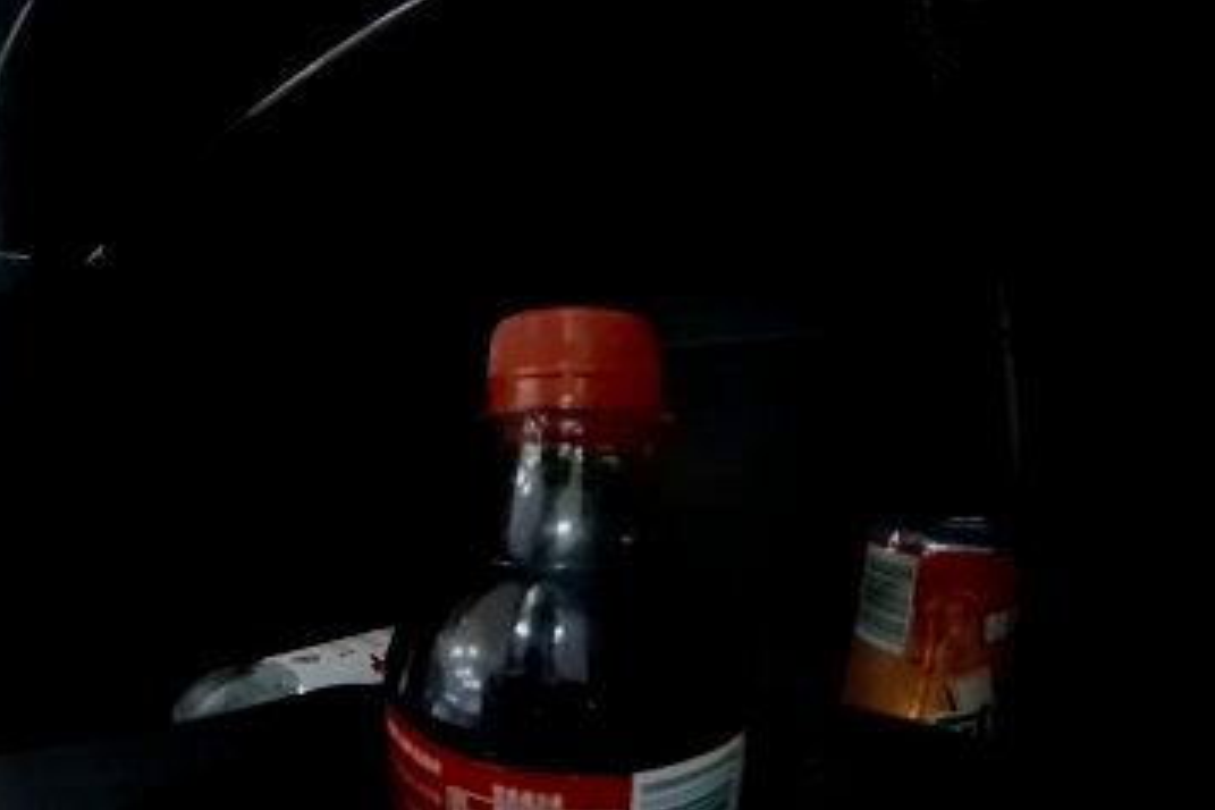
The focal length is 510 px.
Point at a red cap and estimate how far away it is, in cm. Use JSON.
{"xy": [570, 362], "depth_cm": 7.4}
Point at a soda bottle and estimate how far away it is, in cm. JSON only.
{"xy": [563, 716], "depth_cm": 5.9}
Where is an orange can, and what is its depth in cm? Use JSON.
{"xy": [934, 624], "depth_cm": 15.4}
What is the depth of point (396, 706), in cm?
6.8
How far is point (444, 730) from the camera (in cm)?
6.2
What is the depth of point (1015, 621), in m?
0.144
